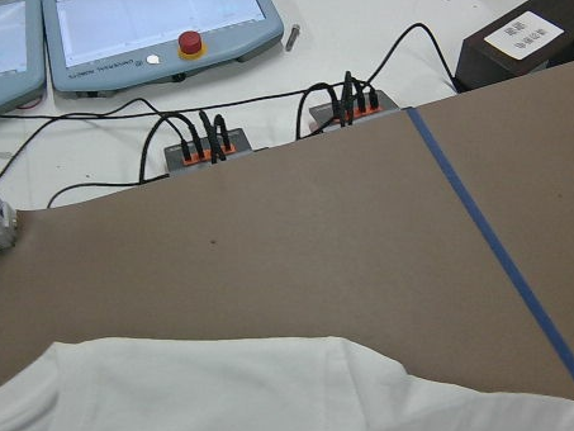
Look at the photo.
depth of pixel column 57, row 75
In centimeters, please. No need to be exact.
Estimated at 71cm.
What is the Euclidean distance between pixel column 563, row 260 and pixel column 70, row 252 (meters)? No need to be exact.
Straight line: 0.40m.
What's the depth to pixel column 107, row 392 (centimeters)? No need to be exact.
Its depth is about 42cm.
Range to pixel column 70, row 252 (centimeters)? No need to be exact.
Around 48cm.
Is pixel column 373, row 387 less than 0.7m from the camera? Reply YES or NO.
YES
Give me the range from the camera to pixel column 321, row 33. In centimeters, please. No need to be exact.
78cm or so.
